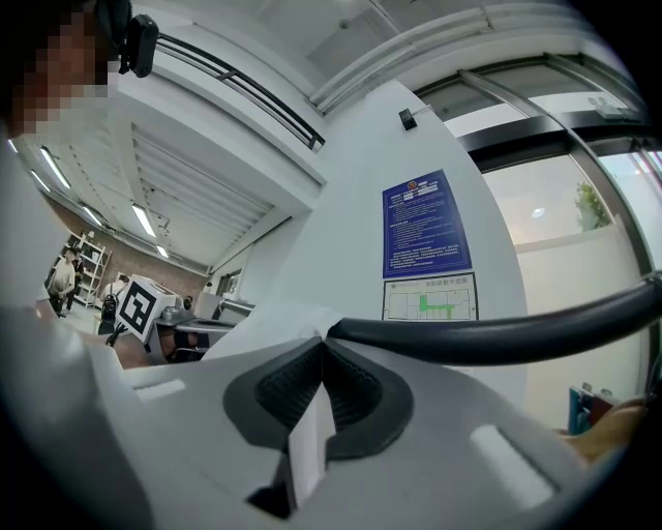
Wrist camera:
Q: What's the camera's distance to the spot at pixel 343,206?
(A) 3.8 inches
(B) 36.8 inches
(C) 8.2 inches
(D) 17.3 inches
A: B
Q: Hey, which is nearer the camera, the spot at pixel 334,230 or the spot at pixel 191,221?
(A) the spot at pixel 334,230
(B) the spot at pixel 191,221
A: A
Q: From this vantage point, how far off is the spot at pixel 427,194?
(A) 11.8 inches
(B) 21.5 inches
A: B
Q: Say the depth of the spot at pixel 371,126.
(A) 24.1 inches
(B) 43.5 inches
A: B
